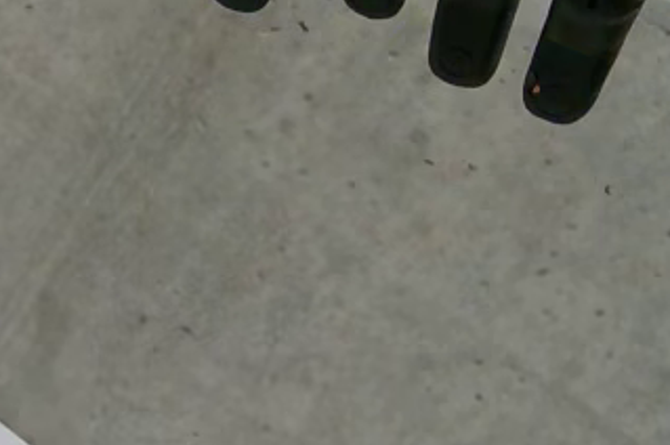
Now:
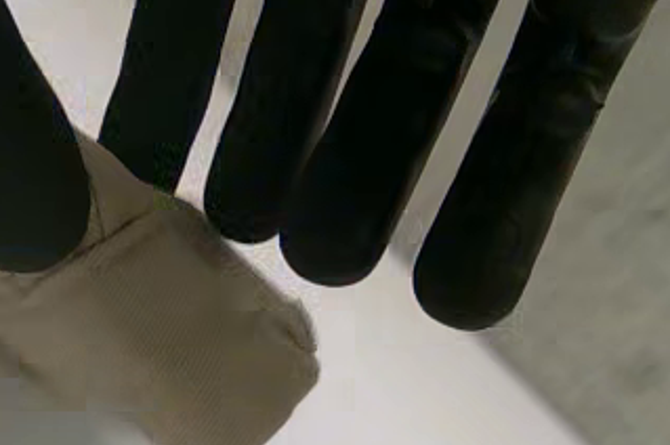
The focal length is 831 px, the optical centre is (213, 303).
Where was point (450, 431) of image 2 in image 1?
out of view
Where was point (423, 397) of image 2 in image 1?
out of view
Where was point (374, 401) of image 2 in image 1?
out of view
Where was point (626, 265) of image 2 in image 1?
[167, 378]
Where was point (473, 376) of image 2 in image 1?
out of view
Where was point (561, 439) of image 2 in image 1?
out of view
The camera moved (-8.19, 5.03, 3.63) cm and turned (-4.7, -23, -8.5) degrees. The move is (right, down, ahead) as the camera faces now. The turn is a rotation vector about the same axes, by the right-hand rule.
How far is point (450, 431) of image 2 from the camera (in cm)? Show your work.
Match in image 1: out of view, so can't triangulate
Estimated depth ≈ 52.5 cm
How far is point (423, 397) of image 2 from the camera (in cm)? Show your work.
Match in image 1: out of view, so can't triangulate
Estimated depth ≈ 54.0 cm
